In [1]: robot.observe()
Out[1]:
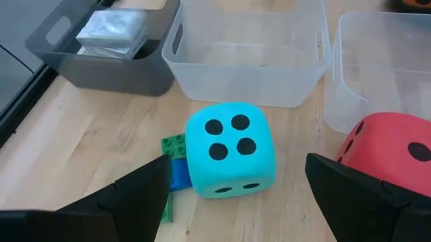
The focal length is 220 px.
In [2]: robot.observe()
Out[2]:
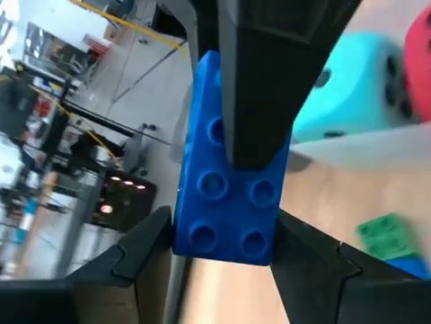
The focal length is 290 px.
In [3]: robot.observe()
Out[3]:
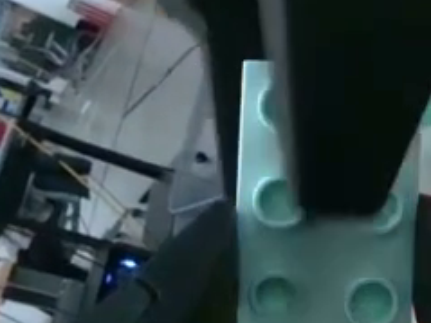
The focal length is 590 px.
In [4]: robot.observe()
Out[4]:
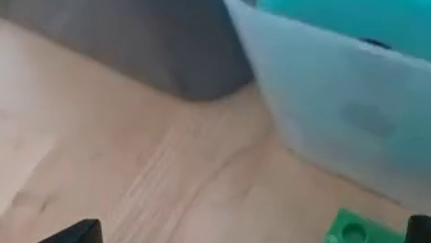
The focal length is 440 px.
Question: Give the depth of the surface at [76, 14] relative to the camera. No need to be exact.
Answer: 0.19 m

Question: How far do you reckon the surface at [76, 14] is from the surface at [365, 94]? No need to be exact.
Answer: 0.13 m

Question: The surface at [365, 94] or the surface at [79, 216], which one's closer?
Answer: the surface at [365, 94]

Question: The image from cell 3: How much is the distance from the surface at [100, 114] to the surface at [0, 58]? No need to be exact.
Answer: 0.87 m

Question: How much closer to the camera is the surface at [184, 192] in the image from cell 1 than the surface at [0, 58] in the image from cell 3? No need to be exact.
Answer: 4.10 m

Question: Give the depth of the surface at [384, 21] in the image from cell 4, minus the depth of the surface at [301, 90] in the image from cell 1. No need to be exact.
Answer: -0.16 m

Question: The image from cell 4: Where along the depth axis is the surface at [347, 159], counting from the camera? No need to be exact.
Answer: 0.15 m

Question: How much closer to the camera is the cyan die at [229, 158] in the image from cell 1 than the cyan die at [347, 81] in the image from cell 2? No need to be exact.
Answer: 0.04 m

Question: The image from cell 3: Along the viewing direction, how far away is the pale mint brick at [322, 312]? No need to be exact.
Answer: 0.10 m

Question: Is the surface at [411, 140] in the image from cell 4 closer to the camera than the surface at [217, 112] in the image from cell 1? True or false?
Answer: true

